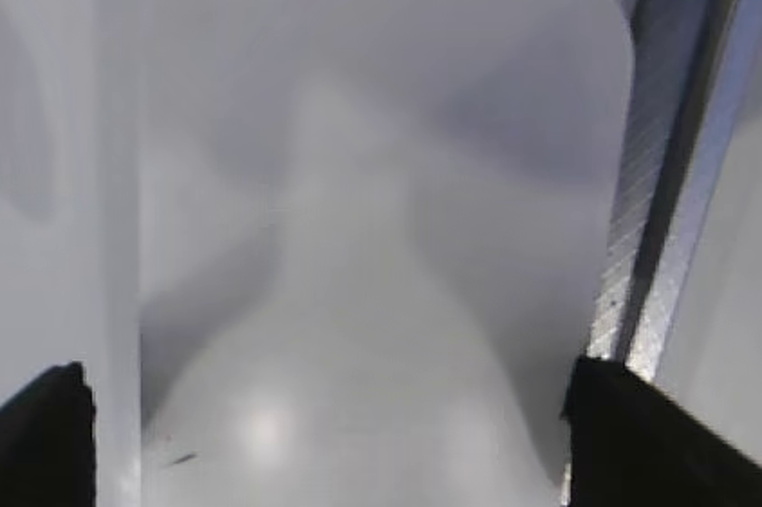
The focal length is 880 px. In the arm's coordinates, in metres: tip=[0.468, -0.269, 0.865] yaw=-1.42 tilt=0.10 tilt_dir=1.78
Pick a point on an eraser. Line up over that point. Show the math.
Eraser: at (378, 318)
Going straight down, the gripper lands at: (332, 378)
Gap right in the image ≈ 0.006 m
Gap up in the image ≈ 0.009 m
Image right, in the arm's axes = (cos(yaw), sin(yaw)) = (cos(-1.42), sin(-1.42)) = (0.150, -0.989)
Image up, in the arm's axes = (-sin(yaw), cos(yaw)) = (0.989, 0.150)
Move = gap right * image right + gap up * image up = 0.006 * (0.150, -0.989) + 0.009 * (0.989, 0.150) = (0.010, -0.005) m
New position = tip + move = (0.468, -0.269) + (0.010, -0.005) = (0.478, -0.274) m
Distance to move = sqrt(0.010^2 + (-0.005)^2) = 0.011 m
Already lined up (within 0.02 m)? 0.011 < 0.02, so yes
